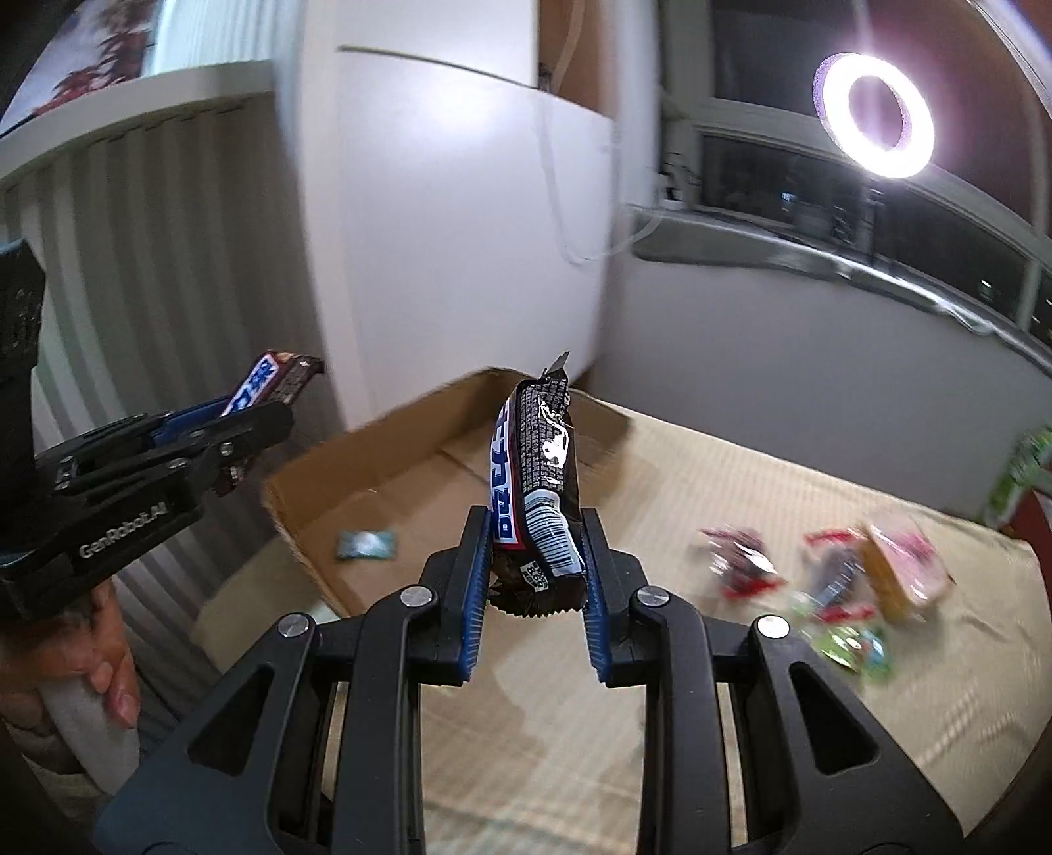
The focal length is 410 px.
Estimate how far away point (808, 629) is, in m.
0.21
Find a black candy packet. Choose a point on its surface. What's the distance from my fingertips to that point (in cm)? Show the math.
Where the fingertips would meet: pixel (531, 528), depth ~ 12.9 cm
Black candy packet: pixel (538, 565), depth ~ 9.4 cm
Forward = object depth - fingertip depth = 9.4 - 12.9 = -3.5 cm
Right of the fingertips ~ 0.2 cm
Down from the fingertips ~ 0.0 cm
Straight-line distance = sqrt(forward**2 + right**2 + down**2) = sqrt((-3.5)**2 + 0.2**2 + 0.0**2) = 3.5 cm
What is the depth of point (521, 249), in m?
0.52
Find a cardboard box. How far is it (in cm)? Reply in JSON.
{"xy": [411, 473], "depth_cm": 35.7}
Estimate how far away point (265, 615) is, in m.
0.22
